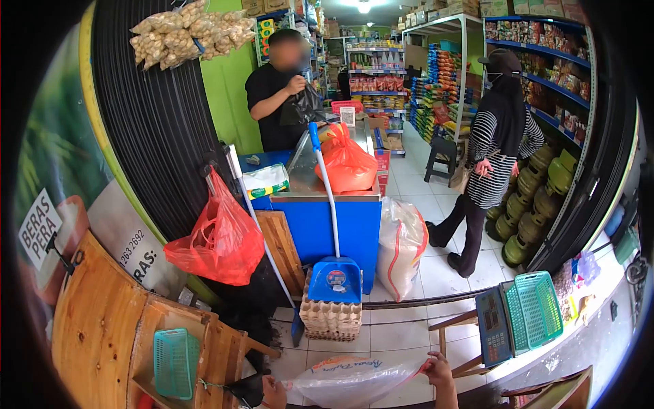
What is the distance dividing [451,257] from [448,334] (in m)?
0.598

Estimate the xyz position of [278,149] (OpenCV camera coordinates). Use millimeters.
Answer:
(-382, -423, 1329)

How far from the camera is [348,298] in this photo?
3.133ft

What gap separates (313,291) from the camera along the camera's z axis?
0.992m

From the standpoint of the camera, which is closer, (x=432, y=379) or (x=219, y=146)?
(x=432, y=379)

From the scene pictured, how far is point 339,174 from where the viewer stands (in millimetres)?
811

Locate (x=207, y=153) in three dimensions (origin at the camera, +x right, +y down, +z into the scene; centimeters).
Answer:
(-41.8, -19.3, 58.0)

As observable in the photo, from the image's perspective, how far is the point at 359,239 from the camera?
39.37 inches

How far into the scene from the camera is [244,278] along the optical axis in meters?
0.723

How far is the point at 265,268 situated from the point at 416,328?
1.016 metres

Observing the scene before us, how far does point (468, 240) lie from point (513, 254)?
0.602 m

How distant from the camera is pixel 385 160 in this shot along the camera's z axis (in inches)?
61.57

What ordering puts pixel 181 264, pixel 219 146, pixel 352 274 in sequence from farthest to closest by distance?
pixel 352 274 → pixel 219 146 → pixel 181 264

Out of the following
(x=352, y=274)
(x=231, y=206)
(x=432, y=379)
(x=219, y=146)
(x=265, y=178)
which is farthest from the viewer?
(x=352, y=274)

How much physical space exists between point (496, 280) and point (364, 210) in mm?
1315

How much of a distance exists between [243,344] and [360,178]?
871mm

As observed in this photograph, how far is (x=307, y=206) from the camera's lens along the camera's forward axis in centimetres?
87.5

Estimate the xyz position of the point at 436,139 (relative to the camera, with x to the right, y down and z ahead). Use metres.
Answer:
(1.346, -0.967, 2.418)

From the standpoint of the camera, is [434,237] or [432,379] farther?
[434,237]

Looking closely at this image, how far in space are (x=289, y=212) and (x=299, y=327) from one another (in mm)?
718

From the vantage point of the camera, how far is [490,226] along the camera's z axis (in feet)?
5.239

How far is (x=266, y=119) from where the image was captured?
1.142m
